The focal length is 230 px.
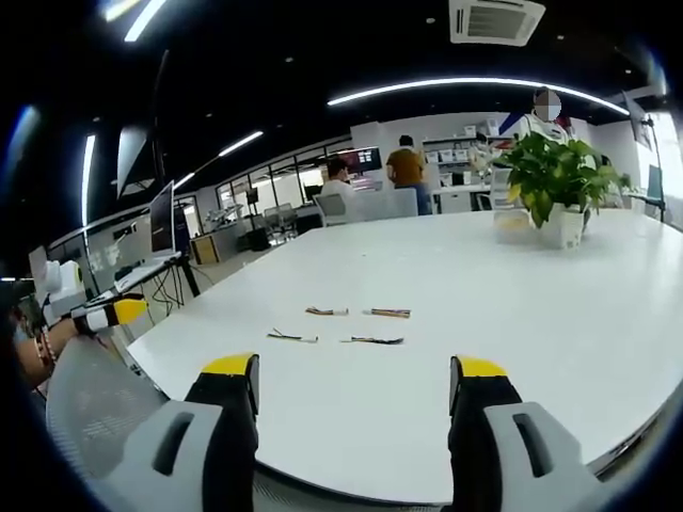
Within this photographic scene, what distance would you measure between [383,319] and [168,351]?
17.64 inches

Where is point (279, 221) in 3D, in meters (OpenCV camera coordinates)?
(-1.780, -0.965, 5.487)

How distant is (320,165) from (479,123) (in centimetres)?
428.8

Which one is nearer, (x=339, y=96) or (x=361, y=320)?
(x=361, y=320)

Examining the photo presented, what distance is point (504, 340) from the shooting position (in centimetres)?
23.3

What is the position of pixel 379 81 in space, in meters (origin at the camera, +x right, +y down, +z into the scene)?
(0.519, -3.080, 2.995)

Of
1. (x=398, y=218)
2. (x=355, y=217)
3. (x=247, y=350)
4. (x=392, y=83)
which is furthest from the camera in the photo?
(x=392, y=83)

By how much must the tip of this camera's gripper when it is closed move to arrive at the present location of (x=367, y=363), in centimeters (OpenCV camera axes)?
(1.2, 7.8, 14.0)

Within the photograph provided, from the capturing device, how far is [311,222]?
487.9cm

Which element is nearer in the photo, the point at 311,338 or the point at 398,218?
the point at 311,338

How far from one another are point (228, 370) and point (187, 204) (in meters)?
6.891

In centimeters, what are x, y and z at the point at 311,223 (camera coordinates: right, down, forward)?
(-84.0, -79.0, 488.4)

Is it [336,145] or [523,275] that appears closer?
[523,275]

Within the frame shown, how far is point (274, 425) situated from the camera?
0.187 meters

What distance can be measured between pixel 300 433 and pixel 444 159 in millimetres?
5394

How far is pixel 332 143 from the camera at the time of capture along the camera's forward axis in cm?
545.2

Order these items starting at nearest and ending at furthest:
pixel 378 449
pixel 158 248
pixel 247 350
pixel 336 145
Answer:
1. pixel 378 449
2. pixel 247 350
3. pixel 158 248
4. pixel 336 145

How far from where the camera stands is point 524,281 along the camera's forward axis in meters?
0.343

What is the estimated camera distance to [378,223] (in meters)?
1.159

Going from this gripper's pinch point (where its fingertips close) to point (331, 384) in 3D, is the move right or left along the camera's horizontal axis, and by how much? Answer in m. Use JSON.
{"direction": "left", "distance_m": 0.033}

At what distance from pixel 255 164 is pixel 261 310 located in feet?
21.464

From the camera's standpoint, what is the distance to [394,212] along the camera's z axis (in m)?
1.229

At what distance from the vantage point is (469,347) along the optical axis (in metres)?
0.246

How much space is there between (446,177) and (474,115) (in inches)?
74.01

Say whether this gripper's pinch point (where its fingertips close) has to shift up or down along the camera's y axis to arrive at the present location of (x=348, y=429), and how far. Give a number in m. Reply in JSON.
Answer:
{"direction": "down", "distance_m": 0.113}

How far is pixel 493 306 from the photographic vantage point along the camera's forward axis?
1.011 feet

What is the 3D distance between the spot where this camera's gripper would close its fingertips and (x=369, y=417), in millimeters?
122
